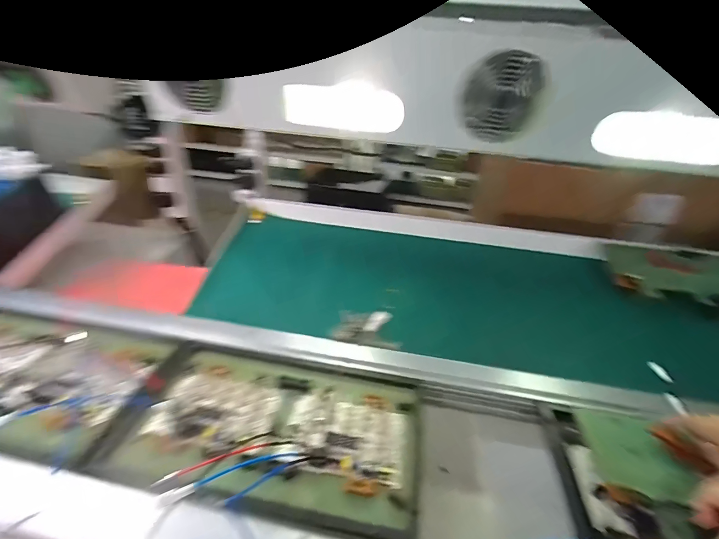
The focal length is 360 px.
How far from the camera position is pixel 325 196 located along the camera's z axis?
2.422 meters

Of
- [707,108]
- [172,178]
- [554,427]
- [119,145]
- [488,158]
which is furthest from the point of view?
[119,145]

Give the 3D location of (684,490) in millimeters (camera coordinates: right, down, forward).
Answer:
(292, 198, 319)

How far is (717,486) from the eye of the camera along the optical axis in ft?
0.984

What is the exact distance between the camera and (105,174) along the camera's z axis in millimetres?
2070

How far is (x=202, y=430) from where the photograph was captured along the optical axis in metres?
0.407

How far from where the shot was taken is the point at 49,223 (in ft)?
2.406

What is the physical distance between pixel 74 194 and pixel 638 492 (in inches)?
42.12

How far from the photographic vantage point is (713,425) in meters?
0.338

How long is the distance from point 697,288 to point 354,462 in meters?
0.756

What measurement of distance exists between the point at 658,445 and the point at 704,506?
8.1 cm

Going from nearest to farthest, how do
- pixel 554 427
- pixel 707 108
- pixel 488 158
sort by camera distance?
1. pixel 707 108
2. pixel 554 427
3. pixel 488 158

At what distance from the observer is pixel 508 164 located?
4.397 ft

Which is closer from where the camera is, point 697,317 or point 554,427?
point 554,427

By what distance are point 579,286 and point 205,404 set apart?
30.91 inches

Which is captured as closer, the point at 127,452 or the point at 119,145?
the point at 127,452

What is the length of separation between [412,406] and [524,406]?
0.153 metres

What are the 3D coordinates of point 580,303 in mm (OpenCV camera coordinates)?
(523, 80, 840)

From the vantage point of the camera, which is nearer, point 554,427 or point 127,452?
point 127,452

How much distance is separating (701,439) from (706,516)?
8.3cm

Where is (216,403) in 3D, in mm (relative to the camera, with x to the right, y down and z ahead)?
(-177, 166, 440)

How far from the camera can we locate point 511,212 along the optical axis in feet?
4.769

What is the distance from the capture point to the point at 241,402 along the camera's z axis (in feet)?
1.462
